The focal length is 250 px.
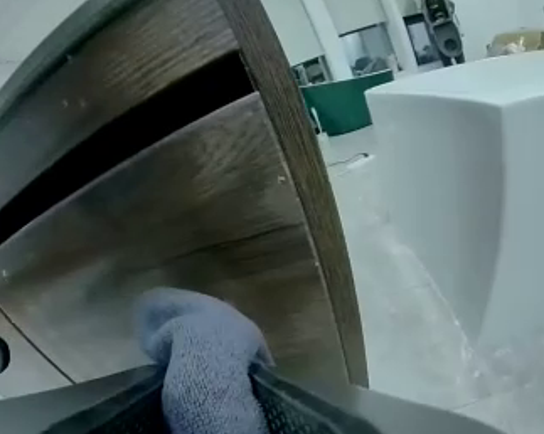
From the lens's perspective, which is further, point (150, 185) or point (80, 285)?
point (80, 285)

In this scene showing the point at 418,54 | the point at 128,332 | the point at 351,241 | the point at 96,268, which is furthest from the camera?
the point at 418,54

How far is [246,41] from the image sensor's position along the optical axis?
0.378 ft

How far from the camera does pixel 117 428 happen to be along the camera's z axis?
4.8 centimetres

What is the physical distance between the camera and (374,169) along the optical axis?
1770 millimetres

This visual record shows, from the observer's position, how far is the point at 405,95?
62.9cm

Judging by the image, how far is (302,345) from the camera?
0.675ft

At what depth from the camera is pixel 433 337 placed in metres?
0.637

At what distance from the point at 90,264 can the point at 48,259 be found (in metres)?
0.047

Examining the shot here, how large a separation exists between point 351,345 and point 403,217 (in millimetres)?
880

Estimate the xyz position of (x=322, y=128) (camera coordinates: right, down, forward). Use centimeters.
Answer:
(60.1, -101.9, 296.2)

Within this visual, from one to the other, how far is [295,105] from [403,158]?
791 mm

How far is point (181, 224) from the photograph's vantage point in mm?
155

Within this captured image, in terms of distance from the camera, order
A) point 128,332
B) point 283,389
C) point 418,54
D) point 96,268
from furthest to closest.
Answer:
point 418,54
point 128,332
point 96,268
point 283,389

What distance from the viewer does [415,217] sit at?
0.843 meters

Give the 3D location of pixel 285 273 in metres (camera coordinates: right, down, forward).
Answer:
(0.010, 0.038, 0.174)

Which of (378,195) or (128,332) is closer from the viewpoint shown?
(128,332)

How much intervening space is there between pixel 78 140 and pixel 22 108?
50mm

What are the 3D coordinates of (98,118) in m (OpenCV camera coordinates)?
(-0.097, -0.061, 0.122)

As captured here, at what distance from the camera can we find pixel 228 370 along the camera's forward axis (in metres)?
0.079

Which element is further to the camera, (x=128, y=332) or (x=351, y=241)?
(x=351, y=241)

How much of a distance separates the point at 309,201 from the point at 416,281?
854 millimetres

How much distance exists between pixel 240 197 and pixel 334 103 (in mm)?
3016
